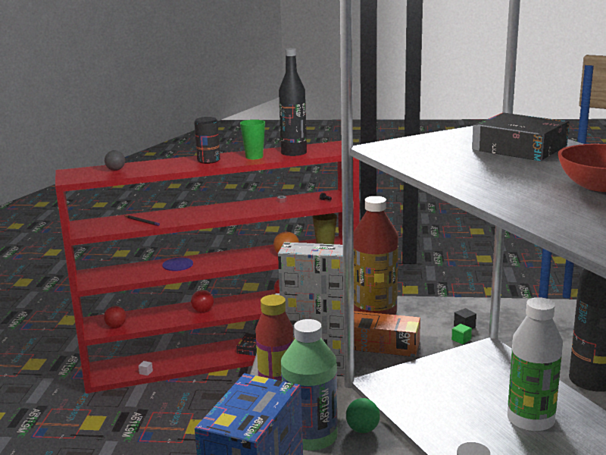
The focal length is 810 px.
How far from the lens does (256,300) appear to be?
254.5cm

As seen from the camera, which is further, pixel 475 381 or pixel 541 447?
pixel 475 381

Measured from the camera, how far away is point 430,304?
124.8 centimetres

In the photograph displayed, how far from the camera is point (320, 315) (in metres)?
1.036

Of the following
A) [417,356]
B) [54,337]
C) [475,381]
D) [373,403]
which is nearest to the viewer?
[373,403]

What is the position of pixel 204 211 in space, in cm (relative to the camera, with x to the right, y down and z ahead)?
(-29.1, -4.6, 239.9)

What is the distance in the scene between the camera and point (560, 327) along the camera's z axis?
46.06 inches

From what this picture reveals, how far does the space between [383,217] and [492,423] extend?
0.348m

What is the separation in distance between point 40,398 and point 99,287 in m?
0.390

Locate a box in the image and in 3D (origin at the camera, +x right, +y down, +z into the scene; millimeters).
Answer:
[520,136], at (230, -96, 860)

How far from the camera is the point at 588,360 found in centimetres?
100.4

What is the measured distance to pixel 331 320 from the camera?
1.035 meters

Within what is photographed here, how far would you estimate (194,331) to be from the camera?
2.736 m

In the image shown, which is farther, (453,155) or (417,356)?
(417,356)

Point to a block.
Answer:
(461, 334)

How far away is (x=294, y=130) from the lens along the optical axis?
2.334 m

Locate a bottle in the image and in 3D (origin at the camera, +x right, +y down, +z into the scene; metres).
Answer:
(315,383), at (0.014, 0.170, 0.888)

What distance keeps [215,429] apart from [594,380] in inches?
21.33

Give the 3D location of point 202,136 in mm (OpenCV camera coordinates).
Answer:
(-281, -256, 2282)

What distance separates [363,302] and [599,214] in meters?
0.540
